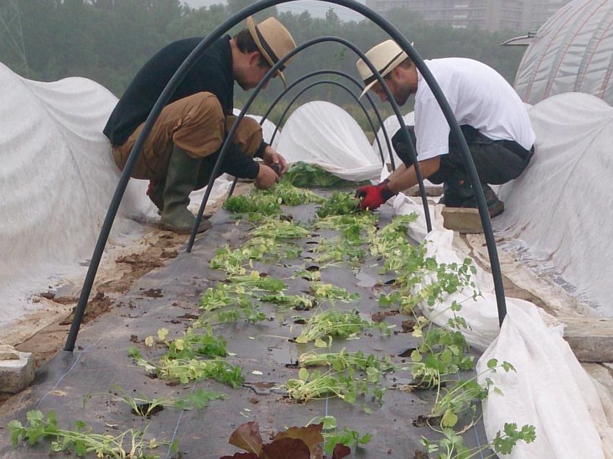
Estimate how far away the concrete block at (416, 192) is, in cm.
696.3
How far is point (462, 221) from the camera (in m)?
5.29
